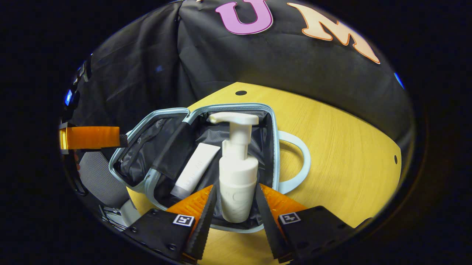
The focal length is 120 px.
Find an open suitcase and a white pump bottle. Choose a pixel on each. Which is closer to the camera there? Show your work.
Open suitcase: pixel (274, 147), depth ≈ 21.1 cm
White pump bottle: pixel (238, 173), depth ≈ 10.4 cm
Compare the depths: 10.4 < 21.1
Closer: white pump bottle
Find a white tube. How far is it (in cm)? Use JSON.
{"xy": [195, 169], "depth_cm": 22.1}
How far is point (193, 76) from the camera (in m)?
0.664
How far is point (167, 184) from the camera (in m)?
0.186
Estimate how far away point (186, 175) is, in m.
0.210
